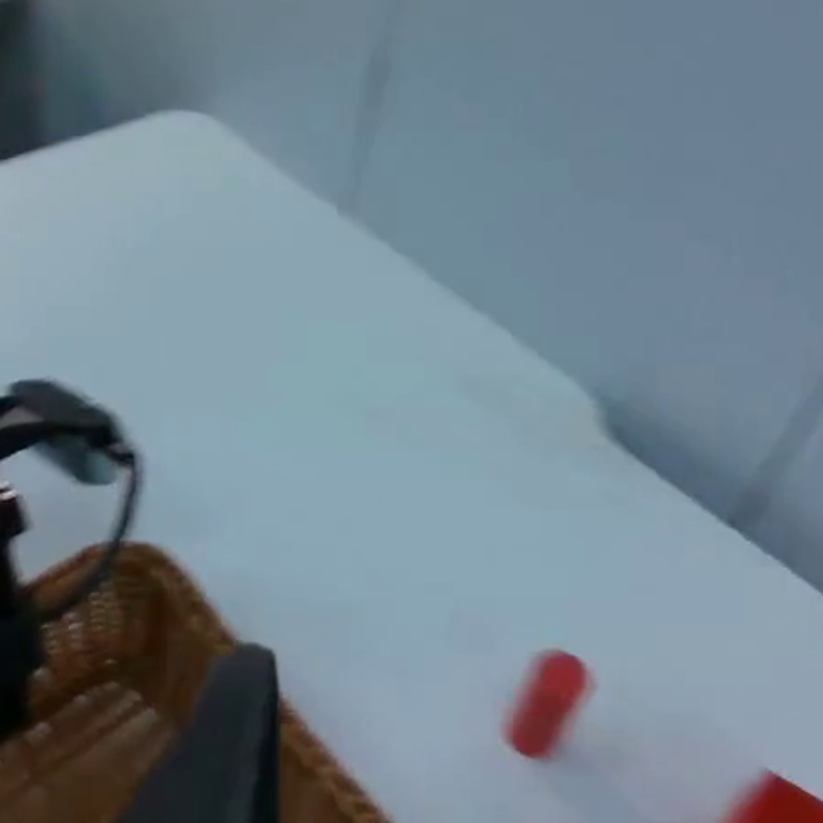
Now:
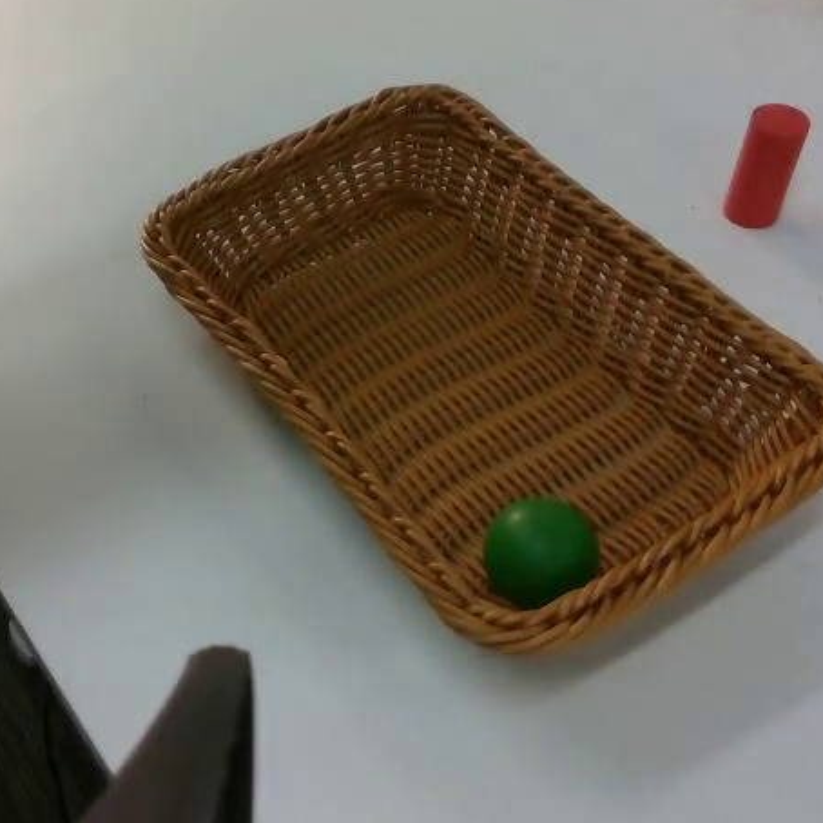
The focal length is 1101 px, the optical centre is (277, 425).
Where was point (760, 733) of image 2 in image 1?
out of view
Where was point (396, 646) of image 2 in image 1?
out of view
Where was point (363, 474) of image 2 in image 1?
out of view
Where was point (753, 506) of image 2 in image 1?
out of view
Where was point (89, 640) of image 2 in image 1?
out of view
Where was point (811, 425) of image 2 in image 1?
out of view
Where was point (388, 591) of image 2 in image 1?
out of view
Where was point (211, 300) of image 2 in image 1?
out of view
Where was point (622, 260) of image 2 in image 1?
out of view
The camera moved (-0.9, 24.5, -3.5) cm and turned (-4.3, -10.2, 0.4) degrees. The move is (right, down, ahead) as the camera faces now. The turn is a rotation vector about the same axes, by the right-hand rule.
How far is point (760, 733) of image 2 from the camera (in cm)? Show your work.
In image 1: out of view, so can't triangulate
Depth: about 40.9 cm
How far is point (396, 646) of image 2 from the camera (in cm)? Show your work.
In image 1: out of view, so can't triangulate
Depth: about 43.8 cm
